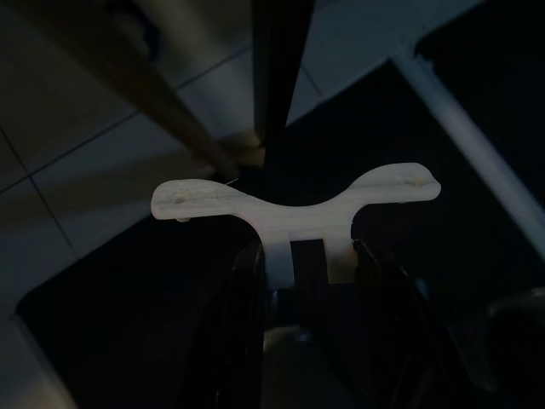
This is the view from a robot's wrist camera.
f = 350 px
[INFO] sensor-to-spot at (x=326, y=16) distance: 29.7 inches
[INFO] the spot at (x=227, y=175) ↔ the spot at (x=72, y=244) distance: 12.8 inches
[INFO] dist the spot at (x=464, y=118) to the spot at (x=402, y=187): 28.6 inches
